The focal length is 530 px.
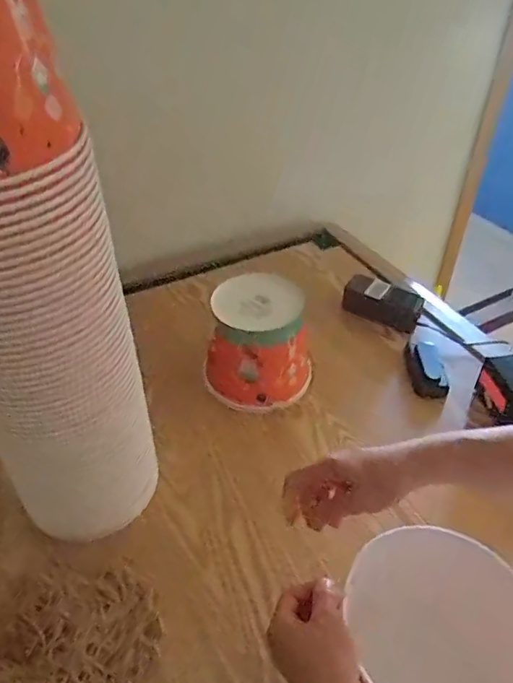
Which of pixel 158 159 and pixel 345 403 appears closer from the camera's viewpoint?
pixel 345 403

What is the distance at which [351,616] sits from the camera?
441 millimetres

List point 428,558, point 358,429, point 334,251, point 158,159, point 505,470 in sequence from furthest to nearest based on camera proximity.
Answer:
point 158,159 > point 334,251 > point 358,429 > point 428,558 > point 505,470

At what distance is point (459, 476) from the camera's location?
43.0 cm

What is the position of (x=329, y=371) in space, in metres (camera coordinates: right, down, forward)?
(0.110, 0.045, 0.794)

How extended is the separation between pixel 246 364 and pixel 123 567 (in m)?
0.28

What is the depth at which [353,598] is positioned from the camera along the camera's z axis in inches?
17.73

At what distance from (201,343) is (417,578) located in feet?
1.97

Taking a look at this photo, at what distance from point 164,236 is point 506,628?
114.6 cm

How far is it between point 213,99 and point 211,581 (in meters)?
0.91

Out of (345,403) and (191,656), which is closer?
(191,656)

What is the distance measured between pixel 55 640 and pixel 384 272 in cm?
82.4

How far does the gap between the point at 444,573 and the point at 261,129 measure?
1128 millimetres

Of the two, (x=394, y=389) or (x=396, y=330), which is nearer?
(x=394, y=389)

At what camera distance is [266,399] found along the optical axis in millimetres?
752

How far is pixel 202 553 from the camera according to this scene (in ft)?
1.99

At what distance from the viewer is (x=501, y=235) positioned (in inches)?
100.76

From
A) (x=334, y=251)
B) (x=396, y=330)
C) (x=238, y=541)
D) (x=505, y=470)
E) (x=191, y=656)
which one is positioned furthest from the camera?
(x=334, y=251)

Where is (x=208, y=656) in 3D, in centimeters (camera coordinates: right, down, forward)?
(-4.7, 31.0, 52.2)

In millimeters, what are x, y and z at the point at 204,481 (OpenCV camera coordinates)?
(-68, 182, 690)

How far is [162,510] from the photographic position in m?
0.64

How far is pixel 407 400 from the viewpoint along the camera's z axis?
790 mm

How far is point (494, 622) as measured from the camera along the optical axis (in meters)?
0.43
